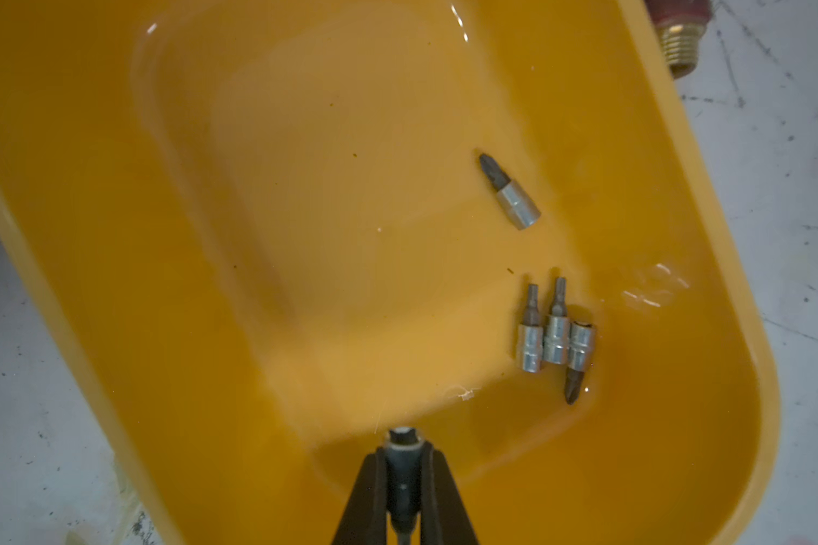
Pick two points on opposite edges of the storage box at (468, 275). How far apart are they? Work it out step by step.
Physical span ≈ 18.1 cm
Edges: (20, 275), (744, 275)
Apparent span = 744 - 20 = 724 px
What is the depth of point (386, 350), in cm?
15.7
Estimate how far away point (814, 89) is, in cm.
15.5
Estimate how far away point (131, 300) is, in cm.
11.1
